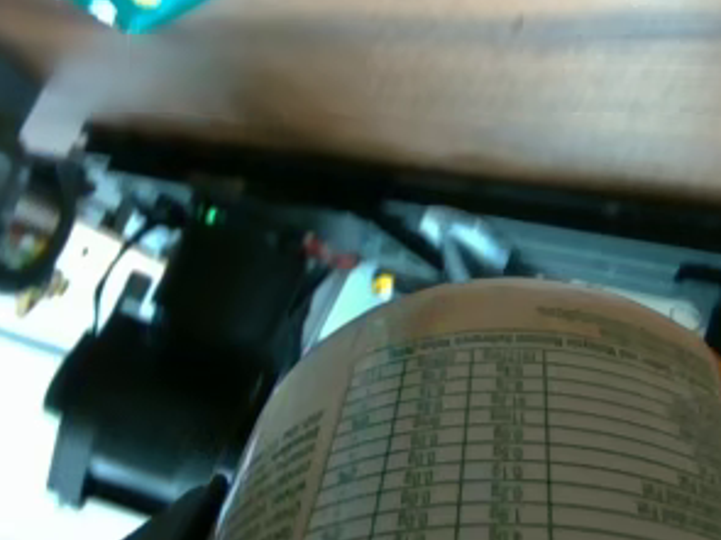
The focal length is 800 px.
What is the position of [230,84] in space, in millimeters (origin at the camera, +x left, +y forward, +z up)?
(48, 317, 72)

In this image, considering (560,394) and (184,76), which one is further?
(184,76)

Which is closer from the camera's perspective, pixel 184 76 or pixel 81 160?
pixel 184 76

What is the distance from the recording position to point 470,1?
0.189 m

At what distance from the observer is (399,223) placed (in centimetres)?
32.7

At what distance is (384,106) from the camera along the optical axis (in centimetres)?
27.4

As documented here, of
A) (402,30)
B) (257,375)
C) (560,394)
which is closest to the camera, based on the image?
(560,394)

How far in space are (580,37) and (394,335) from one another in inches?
4.97

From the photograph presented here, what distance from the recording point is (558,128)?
234mm

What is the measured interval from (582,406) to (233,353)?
12.01 inches

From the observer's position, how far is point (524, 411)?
71mm

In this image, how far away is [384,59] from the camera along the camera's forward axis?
241 mm

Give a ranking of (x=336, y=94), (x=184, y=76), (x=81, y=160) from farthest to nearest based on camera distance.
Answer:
1. (x=81, y=160)
2. (x=184, y=76)
3. (x=336, y=94)

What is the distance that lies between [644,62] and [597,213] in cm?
9.3

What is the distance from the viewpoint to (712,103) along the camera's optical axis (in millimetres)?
184

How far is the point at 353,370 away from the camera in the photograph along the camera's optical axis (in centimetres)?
8.4

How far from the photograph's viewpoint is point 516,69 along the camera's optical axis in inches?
8.35

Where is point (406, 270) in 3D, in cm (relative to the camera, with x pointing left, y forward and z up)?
(-2.1, 34.3, 0.0)

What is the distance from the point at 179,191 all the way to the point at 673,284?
254 millimetres

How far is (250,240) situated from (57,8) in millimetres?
118

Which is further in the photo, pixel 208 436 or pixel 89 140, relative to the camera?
pixel 89 140

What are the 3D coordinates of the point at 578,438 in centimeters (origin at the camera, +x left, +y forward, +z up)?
(-1.9, 6.8, -1.5)

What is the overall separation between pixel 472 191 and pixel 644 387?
0.768 feet
